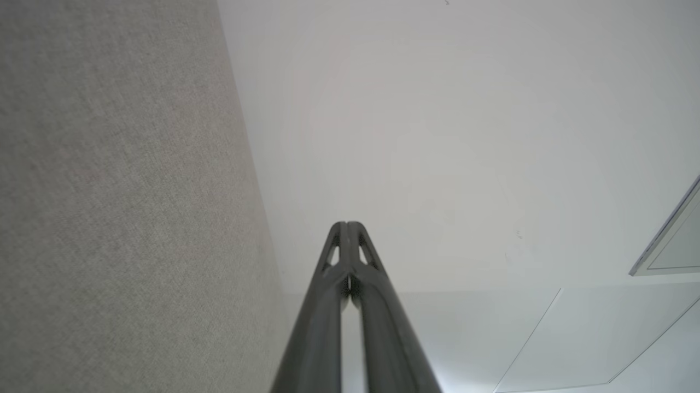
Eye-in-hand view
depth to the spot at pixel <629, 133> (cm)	46.2
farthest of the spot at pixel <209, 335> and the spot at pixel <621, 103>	spot at pixel <621, 103>
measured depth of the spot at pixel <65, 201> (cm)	13.6
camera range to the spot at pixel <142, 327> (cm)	18.2
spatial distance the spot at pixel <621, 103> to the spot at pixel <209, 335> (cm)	69.0
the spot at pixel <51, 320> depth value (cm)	12.6
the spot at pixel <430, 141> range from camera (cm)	48.8
